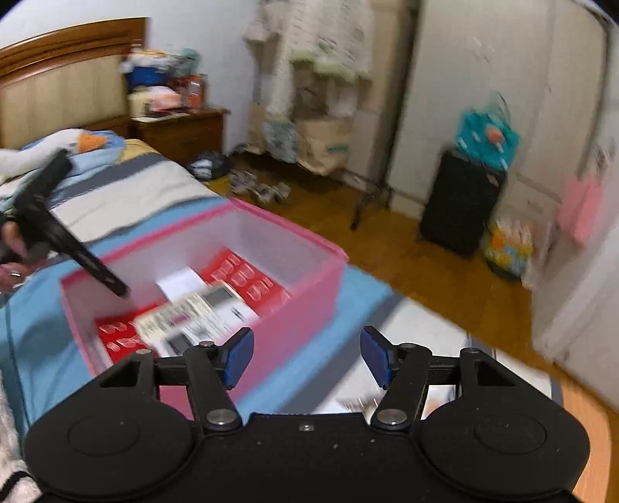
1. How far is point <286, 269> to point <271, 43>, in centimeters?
Roughly 166.5 centimeters in a straight line.
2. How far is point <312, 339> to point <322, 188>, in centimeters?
Roughly 150.3 centimeters in a straight line.
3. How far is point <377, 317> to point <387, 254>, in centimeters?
Roughly 95.2 centimeters in a straight line.
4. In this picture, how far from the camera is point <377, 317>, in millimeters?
It's about 407 millimeters away.
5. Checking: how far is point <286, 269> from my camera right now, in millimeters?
About 410 millimeters from the camera.
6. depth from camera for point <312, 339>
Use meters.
Estimated at 0.361 meters.
